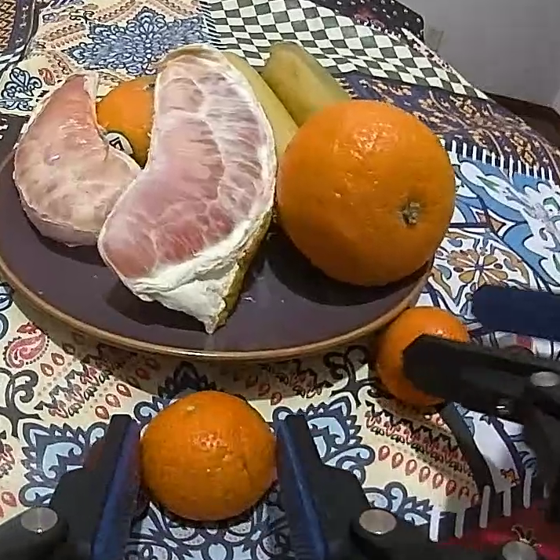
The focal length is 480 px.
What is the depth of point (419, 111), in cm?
31.9
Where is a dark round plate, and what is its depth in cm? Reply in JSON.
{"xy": [290, 314], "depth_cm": 16.6}
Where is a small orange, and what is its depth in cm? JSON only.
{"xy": [208, 452], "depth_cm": 11.6}
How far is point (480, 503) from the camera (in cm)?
12.7
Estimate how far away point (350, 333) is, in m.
0.15
